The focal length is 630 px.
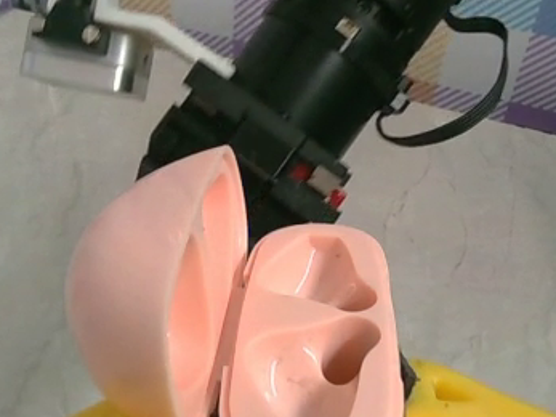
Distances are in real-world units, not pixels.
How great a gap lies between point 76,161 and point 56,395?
236 mm

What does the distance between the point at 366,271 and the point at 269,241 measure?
1.6 centimetres

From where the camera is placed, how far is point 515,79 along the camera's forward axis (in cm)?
70.7

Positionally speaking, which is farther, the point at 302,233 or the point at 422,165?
the point at 422,165

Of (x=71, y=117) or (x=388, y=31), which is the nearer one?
(x=388, y=31)

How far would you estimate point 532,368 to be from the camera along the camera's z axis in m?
0.430

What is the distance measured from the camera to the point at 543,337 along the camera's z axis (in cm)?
44.9

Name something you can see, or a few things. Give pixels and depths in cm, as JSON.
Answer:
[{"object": "case", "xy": [311, 401], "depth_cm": 7.2}]

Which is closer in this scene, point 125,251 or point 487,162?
point 125,251

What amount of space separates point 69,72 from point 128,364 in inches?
7.33

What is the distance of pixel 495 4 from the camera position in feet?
2.171

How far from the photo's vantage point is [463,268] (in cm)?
49.7

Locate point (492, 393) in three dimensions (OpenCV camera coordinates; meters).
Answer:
(0.027, 0.023, 0.080)

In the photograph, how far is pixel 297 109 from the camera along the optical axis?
0.216 metres

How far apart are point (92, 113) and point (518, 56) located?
467 millimetres

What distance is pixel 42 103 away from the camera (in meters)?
0.636

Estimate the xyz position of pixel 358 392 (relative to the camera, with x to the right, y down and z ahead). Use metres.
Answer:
(0.009, 0.019, 0.067)

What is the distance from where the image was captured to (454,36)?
0.700 meters
